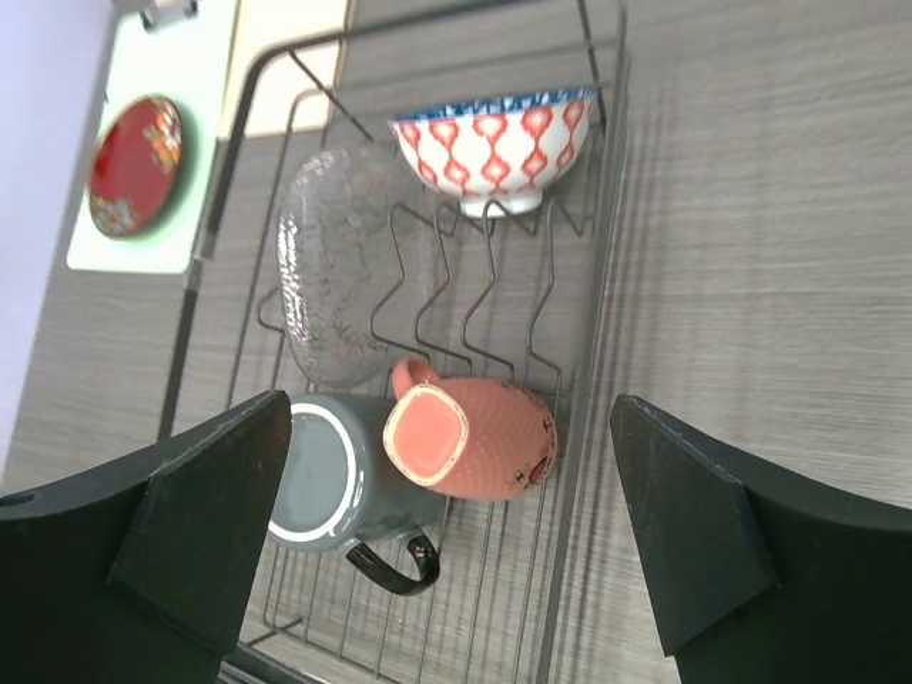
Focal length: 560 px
In a mirrored copy of this image, which would be further right, the mug or the cup?
the mug
To avoid crossing, the arm entering from the image's left edge should take which object, the cup or the mug?
the mug
